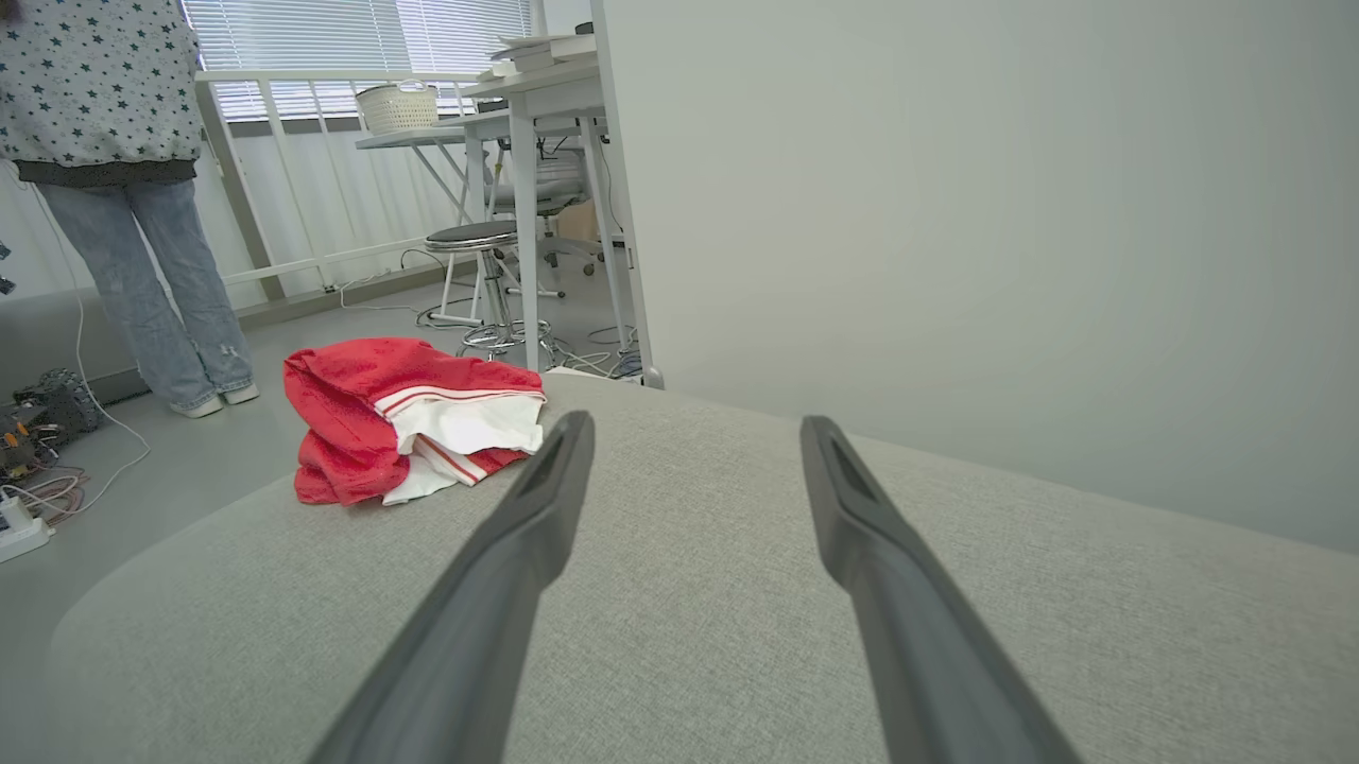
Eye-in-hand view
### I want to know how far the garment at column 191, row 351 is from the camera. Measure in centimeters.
Around 159.8 centimeters.

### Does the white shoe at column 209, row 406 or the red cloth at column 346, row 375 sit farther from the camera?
It would be the white shoe.

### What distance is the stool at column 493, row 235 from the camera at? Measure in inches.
About 58.1 inches.

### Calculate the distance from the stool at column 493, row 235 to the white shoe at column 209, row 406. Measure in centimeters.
My estimate is 113.5 centimeters.

